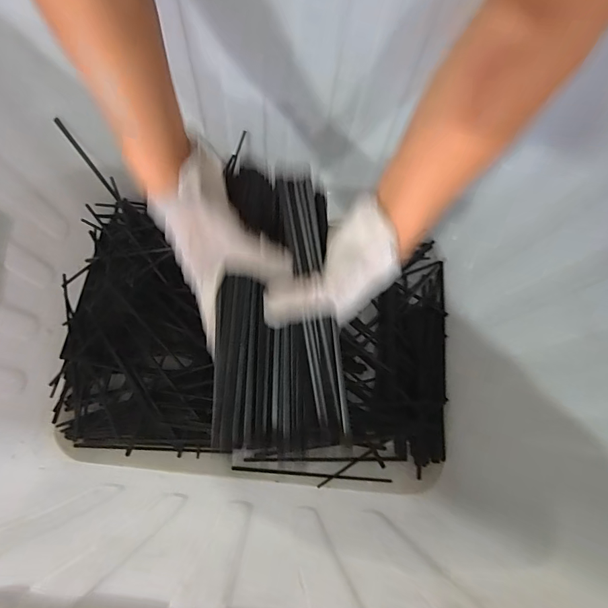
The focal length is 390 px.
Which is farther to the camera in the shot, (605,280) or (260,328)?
(605,280)

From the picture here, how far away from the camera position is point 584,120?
424mm

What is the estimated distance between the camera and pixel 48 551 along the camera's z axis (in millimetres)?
271

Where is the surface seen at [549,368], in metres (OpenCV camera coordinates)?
(0.262, 0.071, 0.438)

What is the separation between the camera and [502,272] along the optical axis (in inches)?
21.40

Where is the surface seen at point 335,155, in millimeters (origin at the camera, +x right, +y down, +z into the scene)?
(42, -211, 570)

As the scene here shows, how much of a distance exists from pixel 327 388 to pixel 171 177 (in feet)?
0.714

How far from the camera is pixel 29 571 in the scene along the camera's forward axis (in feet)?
0.773

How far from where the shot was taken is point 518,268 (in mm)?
510

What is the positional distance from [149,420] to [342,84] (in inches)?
20.54

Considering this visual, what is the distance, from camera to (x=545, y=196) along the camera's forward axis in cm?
48.1

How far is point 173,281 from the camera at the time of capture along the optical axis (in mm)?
606

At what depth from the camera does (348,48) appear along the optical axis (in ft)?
1.385

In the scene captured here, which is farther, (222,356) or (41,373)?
(41,373)

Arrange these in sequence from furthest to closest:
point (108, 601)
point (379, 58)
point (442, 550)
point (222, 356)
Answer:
point (379, 58) > point (442, 550) > point (222, 356) > point (108, 601)

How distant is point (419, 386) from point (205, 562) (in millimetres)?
424

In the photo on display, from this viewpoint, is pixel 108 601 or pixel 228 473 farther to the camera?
pixel 228 473

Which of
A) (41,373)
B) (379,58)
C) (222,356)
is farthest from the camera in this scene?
(41,373)

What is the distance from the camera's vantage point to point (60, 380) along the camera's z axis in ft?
1.900

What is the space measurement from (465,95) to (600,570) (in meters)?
0.377

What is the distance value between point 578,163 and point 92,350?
664 mm

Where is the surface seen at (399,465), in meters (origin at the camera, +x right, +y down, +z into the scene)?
(0.143, 0.247, 0.600)

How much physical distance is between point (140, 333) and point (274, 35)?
43.3 cm
